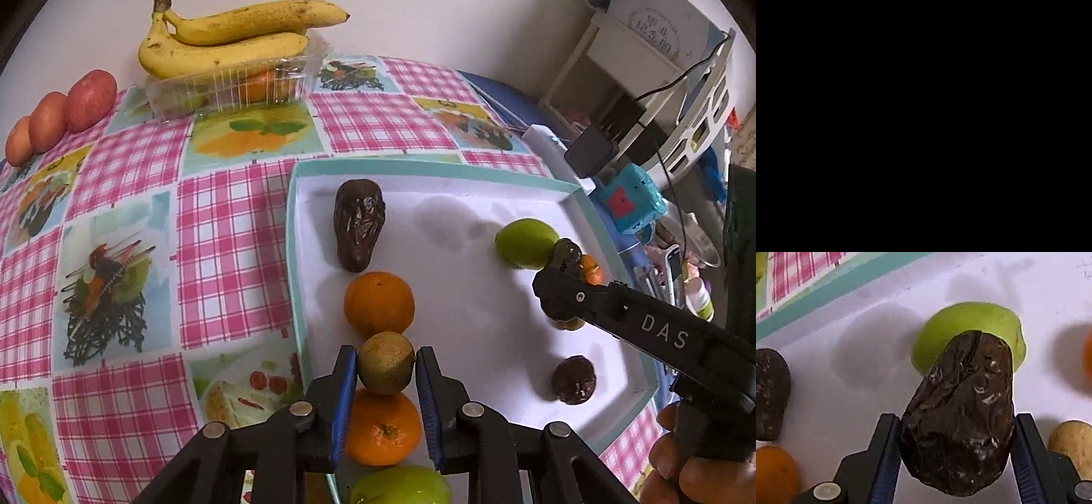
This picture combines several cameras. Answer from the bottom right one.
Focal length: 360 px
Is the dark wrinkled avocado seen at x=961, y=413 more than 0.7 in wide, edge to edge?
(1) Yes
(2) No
(1) Yes

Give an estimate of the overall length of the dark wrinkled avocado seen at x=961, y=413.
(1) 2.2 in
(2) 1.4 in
(1) 2.2 in

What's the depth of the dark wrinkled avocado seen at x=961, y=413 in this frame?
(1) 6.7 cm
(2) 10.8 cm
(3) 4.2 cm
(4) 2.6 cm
(2) 10.8 cm

